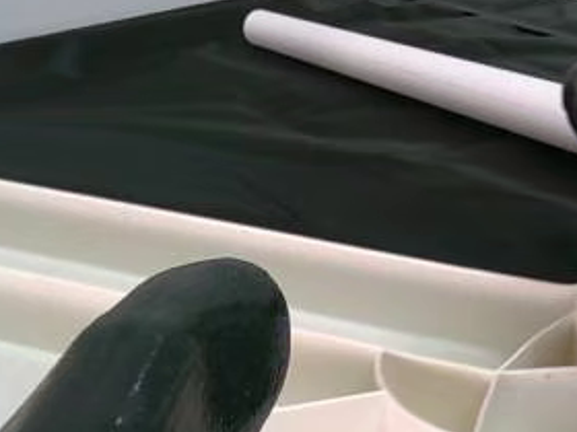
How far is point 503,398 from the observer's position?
0.24 meters

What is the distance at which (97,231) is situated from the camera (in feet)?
1.12

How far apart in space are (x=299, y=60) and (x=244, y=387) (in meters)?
0.50

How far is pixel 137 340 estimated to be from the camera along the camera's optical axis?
0.08 metres

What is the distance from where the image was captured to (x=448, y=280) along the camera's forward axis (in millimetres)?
287

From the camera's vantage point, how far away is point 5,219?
0.36 meters

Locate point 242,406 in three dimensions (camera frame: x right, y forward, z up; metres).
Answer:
(-0.005, 0.090, -0.020)

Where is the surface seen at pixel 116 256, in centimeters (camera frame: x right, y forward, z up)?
(-6.5, 33.9, -1.6)

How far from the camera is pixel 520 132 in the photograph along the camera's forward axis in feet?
1.43

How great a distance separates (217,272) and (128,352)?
0.02 m

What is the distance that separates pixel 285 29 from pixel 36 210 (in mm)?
269

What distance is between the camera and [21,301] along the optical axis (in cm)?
30.3

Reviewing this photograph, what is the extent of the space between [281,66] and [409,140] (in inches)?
5.69

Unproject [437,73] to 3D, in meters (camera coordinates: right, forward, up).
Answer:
(0.084, 0.465, 0.080)

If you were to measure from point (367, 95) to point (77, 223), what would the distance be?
0.23 metres

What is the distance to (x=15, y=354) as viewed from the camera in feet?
0.97

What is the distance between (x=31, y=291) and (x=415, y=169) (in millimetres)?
203

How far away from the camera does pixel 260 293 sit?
0.10 m
